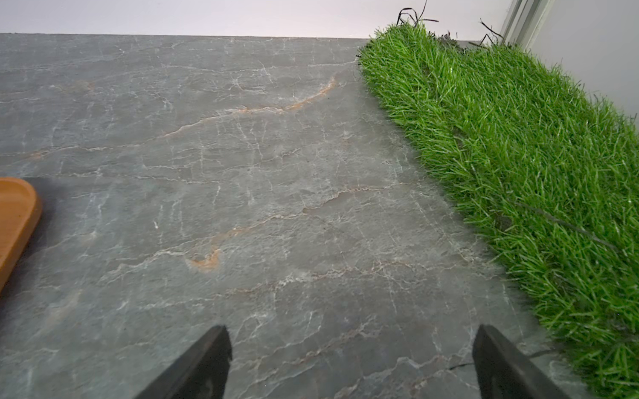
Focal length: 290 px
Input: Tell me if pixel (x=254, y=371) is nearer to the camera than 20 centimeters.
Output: yes
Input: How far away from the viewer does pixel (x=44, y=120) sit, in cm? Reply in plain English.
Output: Looking through the camera, pixel (x=44, y=120) is about 28.3 centimeters away.
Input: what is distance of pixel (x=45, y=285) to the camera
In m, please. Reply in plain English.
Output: Looking through the camera, pixel (x=45, y=285) is about 0.189 meters away.
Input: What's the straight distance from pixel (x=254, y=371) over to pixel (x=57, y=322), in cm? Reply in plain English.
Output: Pixel (x=57, y=322) lies at a distance from pixel (x=254, y=371) of about 11.2 centimeters.
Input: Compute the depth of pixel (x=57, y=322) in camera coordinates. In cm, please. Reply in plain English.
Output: Looking through the camera, pixel (x=57, y=322) is about 17.7 centimeters away.
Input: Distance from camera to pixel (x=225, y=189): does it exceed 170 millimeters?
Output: yes
